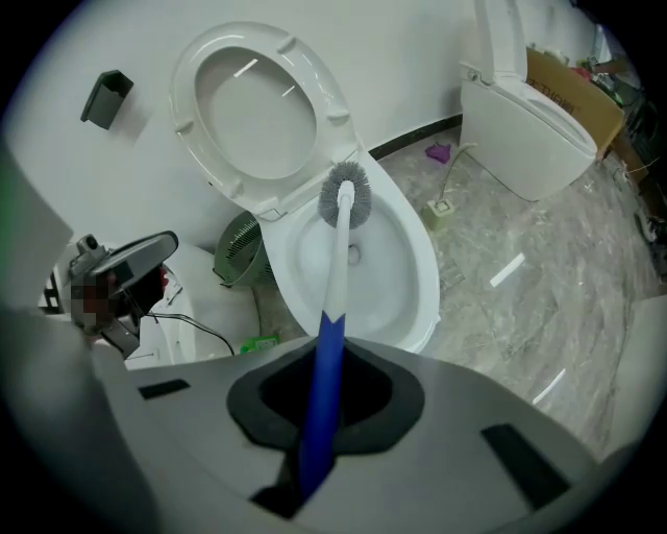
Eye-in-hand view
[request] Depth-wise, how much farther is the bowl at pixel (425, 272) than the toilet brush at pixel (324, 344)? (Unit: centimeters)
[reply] Looks like 18.1 centimetres.
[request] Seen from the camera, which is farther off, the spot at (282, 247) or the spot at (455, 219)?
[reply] That's the spot at (455, 219).
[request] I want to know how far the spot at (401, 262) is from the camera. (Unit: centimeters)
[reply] 39.0 centimetres.
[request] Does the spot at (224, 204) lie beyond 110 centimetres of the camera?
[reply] no
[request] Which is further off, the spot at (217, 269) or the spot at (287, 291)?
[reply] The spot at (217, 269) is further away.
